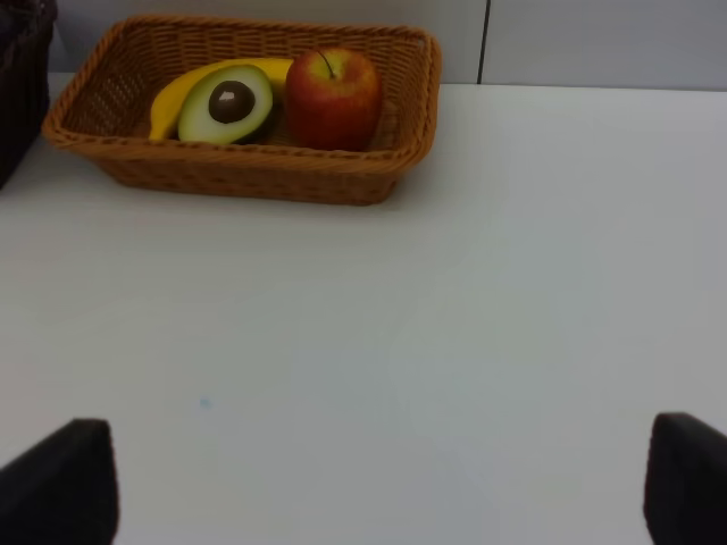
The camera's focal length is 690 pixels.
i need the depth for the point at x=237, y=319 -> Roughly 49 centimetres
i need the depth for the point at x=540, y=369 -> Roughly 47 centimetres
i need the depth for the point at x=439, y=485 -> Roughly 41 centimetres
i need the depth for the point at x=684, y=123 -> Roughly 66 centimetres
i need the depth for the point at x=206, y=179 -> Roughly 56 centimetres
